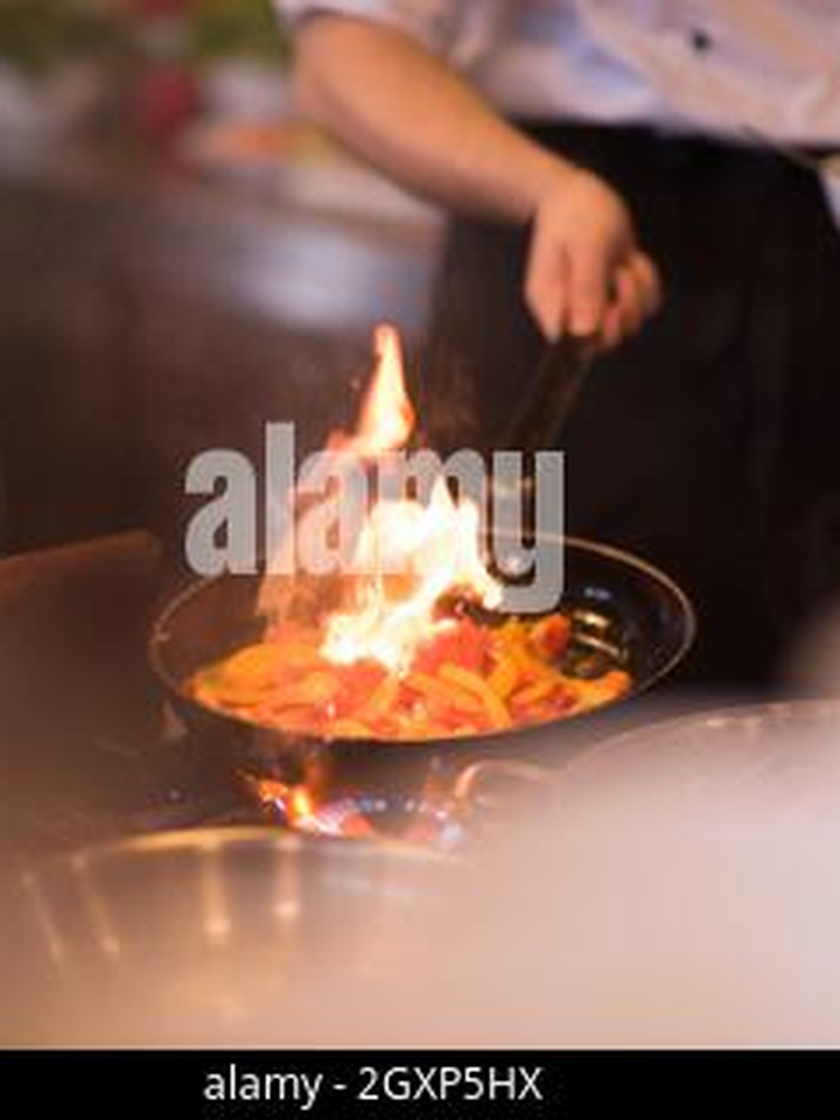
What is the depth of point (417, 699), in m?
2.174
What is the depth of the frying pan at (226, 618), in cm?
222.1
